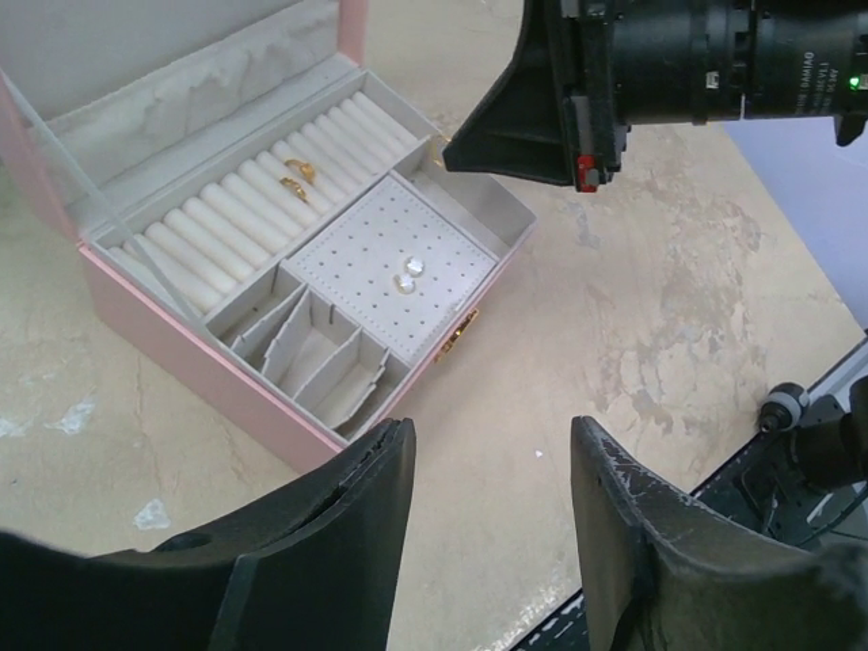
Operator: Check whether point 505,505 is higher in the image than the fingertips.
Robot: no
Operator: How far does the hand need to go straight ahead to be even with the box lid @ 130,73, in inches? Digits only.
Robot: 7.8
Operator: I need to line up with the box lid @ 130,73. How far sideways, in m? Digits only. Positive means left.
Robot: 0.180
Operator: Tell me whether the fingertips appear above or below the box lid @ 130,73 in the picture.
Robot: below
